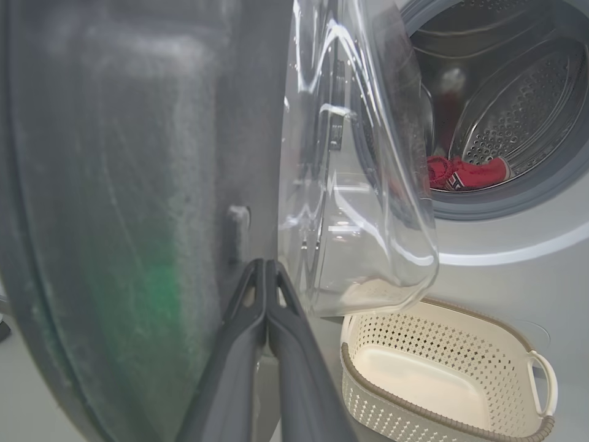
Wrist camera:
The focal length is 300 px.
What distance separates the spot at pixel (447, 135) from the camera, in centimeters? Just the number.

56.0

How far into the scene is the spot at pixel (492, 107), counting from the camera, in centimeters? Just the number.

51.9

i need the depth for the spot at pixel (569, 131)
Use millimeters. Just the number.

452

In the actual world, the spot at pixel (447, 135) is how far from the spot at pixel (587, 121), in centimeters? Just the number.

18.2

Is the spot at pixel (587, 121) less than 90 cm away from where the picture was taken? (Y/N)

Y.

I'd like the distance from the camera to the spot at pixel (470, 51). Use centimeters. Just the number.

47.2

